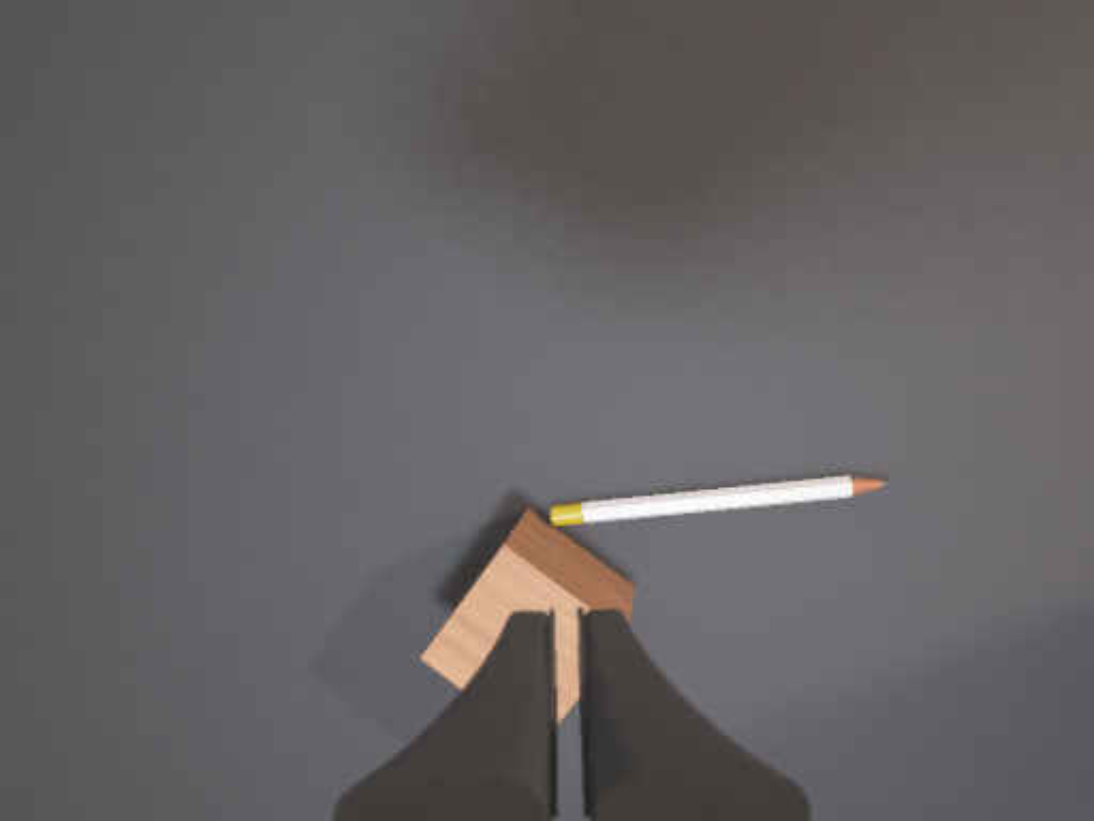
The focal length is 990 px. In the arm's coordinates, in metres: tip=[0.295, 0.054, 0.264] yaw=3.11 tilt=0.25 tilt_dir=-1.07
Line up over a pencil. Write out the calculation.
Pencil: at (712, 499)
Where the gripper would land: (643, 413)
Gap right in the picture: about 0.029 m
Gap up in the picture: about -0.036 m
Picture right, in the arm's axes = (cos(yaw), sin(yaw)) = (cos(3.11), sin(3.11)) = (-1.000, 0.032)
Picture up, in the arm's axes = (-sin(yaw), cos(yaw)) = (-0.032, -1.000)
Move = gap right * picture right + gap up * picture up = 0.029 * (-1.000, 0.032) + (-0.036) * (-0.032, -1.000) = (-0.028, 0.037) m
Target = tip + move = (0.295, 0.054) + (-0.028, 0.037) = (0.267, 0.091) m
Length of the move = sqrt((-0.028)^2 + 0.037^2) = 0.046 m
Lined up before the move (within 0.02 m)? 0.046 >= 0.02, so no
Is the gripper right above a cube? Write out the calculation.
Cube: at (526, 584)
Where the gripper would land: (643, 413)
Gap right in the picture: about -0.042 m
Gap up in the picture: about -0.058 m
Picture right, in the arm's axes = (cos(yaw), sin(yaw)) = (cos(3.11), sin(3.11)) = (-1.000, 0.032)
Picture up, in the arm's axes = (-sin(yaw), cos(yaw)) = (-0.032, -1.000)
Move = gap right * picture right + gap up * picture up = -0.042 * (-1.000, 0.032) + (-0.058) * (-0.032, -1.000) = (0.044, 0.057) m
Target = tip + move = (0.295, 0.054) + (0.044, 0.057) = (0.339, 0.111) m
Length of the move = sqrt(0.044^2 + 0.057^2) = 0.072 m
Lined up (within 0.02 m)? 0.072 >= 0.02, so no
